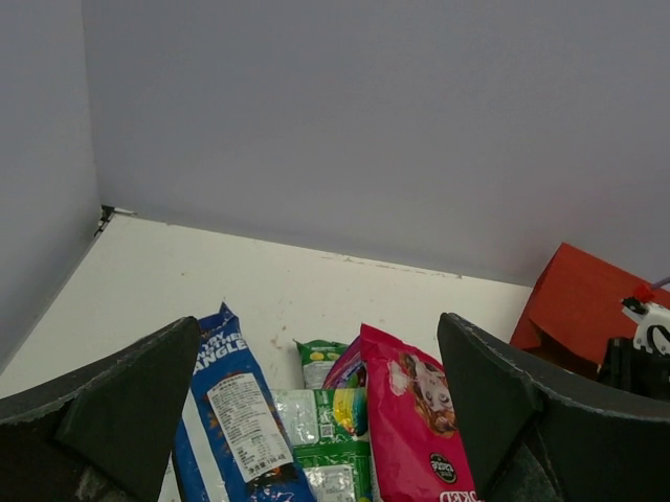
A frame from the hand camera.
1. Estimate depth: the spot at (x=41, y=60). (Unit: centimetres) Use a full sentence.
The camera is separated from the spot at (x=41, y=60) by 47.0 cm.
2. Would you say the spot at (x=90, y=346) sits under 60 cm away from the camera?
Yes.
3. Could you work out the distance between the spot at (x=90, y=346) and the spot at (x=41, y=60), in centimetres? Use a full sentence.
The distance from the spot at (x=90, y=346) to the spot at (x=41, y=60) is 34.4 cm.
